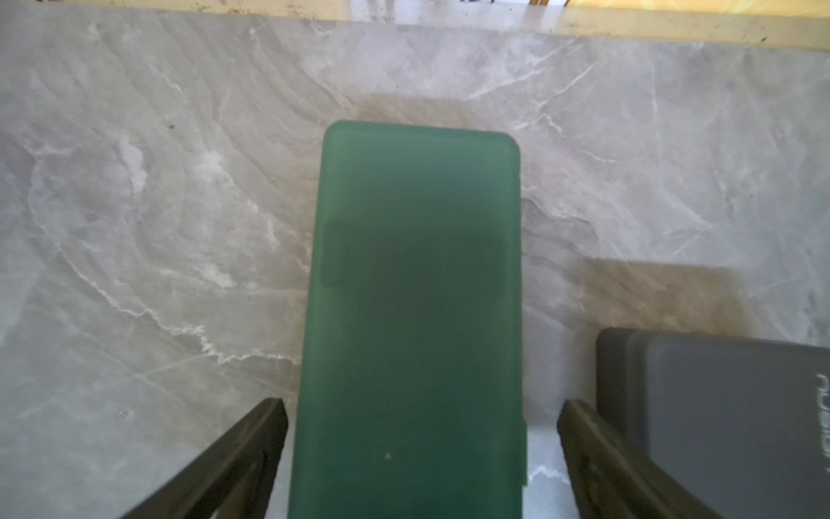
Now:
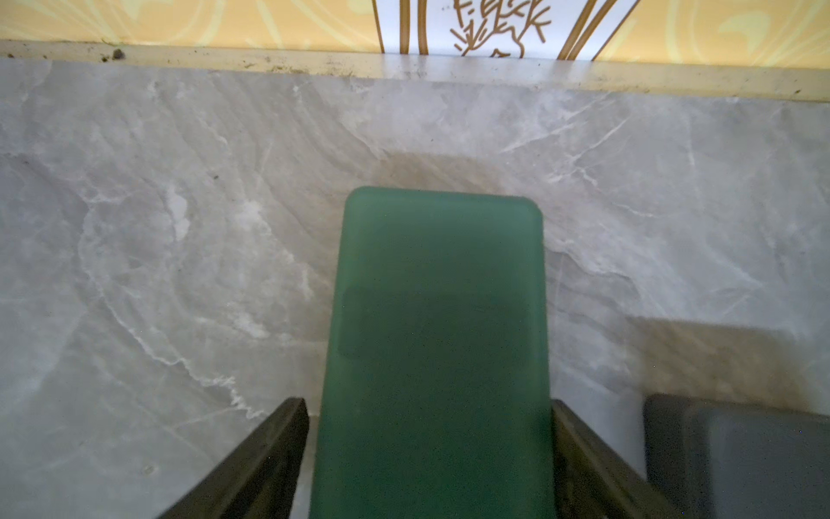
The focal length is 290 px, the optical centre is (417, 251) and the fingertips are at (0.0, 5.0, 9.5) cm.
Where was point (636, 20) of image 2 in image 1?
out of view
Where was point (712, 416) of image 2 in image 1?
[651, 340]
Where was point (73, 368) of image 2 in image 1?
[36, 322]
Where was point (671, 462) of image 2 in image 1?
[615, 384]
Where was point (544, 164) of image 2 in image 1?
[510, 110]
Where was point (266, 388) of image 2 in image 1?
[236, 334]
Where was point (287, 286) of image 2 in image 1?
[252, 237]
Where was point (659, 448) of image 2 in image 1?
[606, 375]
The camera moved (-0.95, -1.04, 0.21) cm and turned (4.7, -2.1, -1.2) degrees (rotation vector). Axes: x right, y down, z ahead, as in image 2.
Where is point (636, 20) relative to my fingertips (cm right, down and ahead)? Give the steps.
Same point in image 1: out of view, so can't triangulate
Estimated depth ≈ 14.3 cm
Right of the camera ≈ 10.8 cm
Down from the camera ≈ -10.7 cm
Offset = (right, down, depth) − fingertips = (10.8, -10.7, 14.3) − (0.0, 5.0, 9.5) = (10.8, -15.7, 4.8) cm
If I closed now, would that point be between the fingertips? no
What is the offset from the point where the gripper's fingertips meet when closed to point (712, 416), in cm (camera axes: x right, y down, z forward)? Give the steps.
Same point in image 1: (651, 340)
Lens distortion: small, but non-square pixels can throw off triangulation
Estimated depth ≈ 8.7 cm
Right of the camera ≈ 8.9 cm
Down from the camera ≈ 4.7 cm
Offset = (right, down, depth) − fingertips = (8.9, 4.7, 8.7) − (0.0, 5.0, 9.5) = (8.9, -0.3, -0.8) cm
If I closed now, would that point be between the fingertips? no
